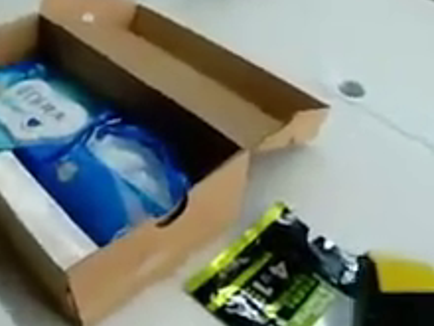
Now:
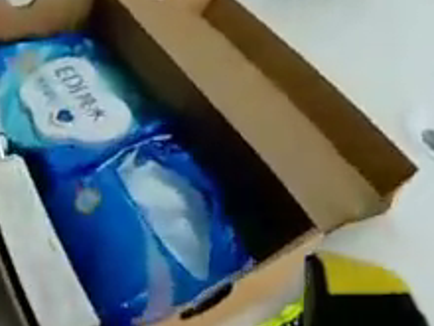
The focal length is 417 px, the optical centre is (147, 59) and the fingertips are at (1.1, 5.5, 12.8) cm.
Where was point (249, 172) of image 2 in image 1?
[186, 129]
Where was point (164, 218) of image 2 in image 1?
[129, 171]
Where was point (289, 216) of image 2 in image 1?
[221, 148]
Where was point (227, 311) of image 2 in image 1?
[195, 231]
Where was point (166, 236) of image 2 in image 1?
[134, 181]
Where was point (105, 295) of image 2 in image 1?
[97, 228]
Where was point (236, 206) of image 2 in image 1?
[181, 153]
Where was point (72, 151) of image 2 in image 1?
[45, 145]
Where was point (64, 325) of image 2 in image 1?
[70, 253]
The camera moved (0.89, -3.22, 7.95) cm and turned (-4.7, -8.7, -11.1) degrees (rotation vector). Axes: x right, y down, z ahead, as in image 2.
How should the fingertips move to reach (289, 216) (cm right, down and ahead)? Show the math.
Match in image 1: (221, 148)
Lens distortion: too large to triangulate
Depth by eye ≈ 20.9 cm
Right of the camera ≈ 7.8 cm
Down from the camera ≈ 8.6 cm
From the fingertips = (right, down, depth) − fingertips = (7.8, 8.6, 20.9) − (1.1, 5.5, 12.8) = (6.7, 3.1, 8.1) cm
Would the fingertips close on that exact spot? no
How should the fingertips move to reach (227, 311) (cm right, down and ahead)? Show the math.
Match in image 1: (195, 231)
Lens distortion: too large to triangulate
Depth by eye ≈ 19.6 cm
Right of the camera ≈ 4.4 cm
Down from the camera ≈ 13.8 cm
From the fingertips = (right, down, depth) − fingertips = (4.4, 13.8, 19.6) − (1.1, 5.5, 12.8) = (3.3, 8.3, 6.8) cm
Would the fingertips close on that exact spot? no
